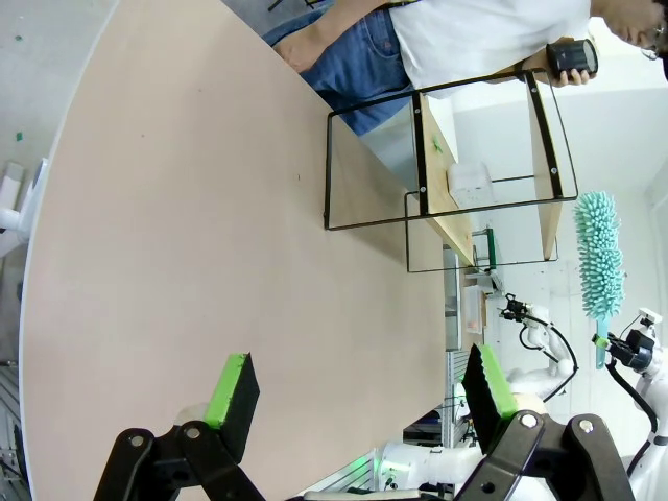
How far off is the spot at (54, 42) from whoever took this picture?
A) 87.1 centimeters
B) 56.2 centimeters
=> A) 87.1 centimeters
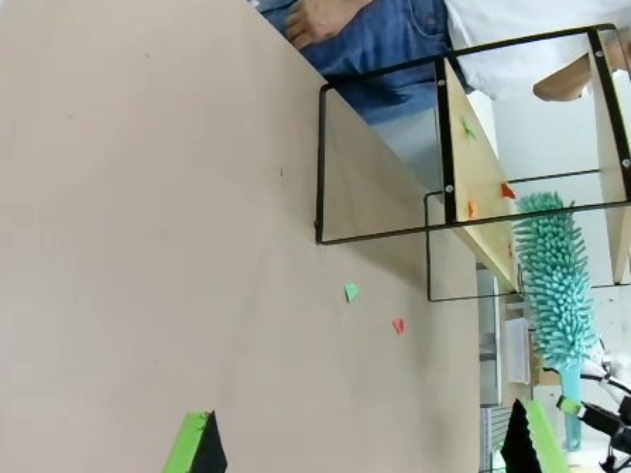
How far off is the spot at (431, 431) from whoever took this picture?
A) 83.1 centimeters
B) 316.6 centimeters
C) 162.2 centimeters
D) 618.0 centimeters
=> A) 83.1 centimeters
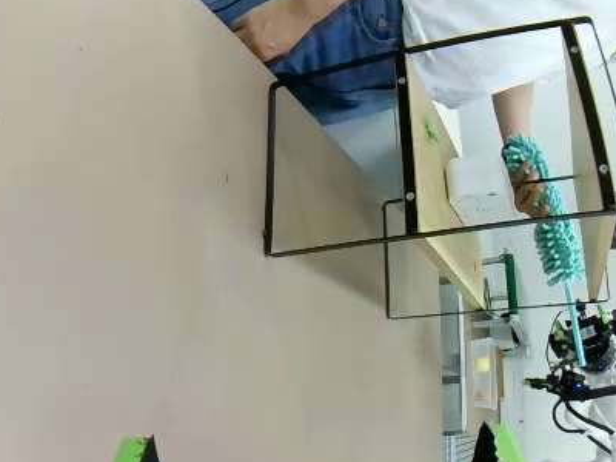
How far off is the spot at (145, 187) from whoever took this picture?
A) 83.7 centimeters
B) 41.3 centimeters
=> B) 41.3 centimeters
